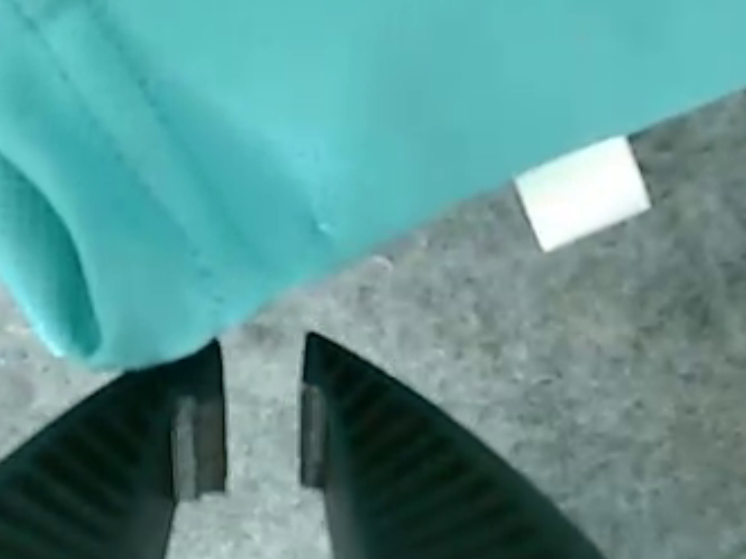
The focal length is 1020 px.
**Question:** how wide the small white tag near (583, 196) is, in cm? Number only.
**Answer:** 1.5

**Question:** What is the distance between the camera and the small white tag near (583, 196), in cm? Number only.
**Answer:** 12.8

